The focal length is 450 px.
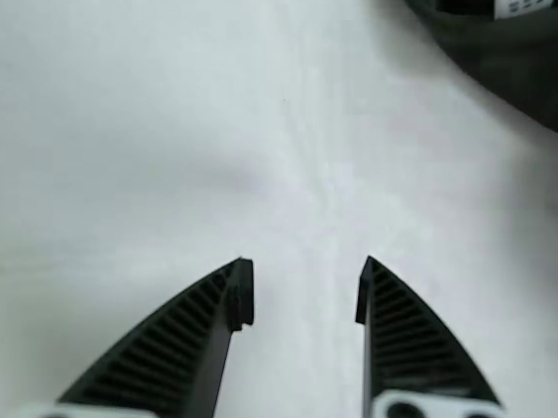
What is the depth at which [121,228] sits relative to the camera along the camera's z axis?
7.25 inches

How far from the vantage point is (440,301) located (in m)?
0.178

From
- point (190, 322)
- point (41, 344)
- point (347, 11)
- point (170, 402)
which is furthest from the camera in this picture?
point (41, 344)

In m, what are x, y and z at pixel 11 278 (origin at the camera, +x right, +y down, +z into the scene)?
(-0.117, 0.031, 0.196)

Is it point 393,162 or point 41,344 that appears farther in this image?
point 41,344

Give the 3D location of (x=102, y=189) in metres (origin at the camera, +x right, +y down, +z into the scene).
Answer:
(-0.071, -0.008, 0.181)

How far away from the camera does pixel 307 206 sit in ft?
0.569

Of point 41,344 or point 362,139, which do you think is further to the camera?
point 41,344

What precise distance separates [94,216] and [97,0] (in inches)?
3.24

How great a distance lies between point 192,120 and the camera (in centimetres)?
17.0

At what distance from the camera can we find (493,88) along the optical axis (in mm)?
155

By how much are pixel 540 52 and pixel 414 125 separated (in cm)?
4.4

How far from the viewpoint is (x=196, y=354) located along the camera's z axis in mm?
94

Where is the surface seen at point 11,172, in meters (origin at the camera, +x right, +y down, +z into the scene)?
(-0.110, -0.015, 0.183)

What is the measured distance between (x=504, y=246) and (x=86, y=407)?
151 millimetres

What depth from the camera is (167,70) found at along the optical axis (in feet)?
0.545

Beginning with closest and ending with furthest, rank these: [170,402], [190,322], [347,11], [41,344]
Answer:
1. [170,402]
2. [190,322]
3. [347,11]
4. [41,344]

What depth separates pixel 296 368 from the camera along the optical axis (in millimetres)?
192

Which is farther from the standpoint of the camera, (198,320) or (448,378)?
(198,320)

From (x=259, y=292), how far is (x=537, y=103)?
0.123 metres

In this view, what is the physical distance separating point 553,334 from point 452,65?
111 mm

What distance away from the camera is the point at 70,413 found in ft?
0.239
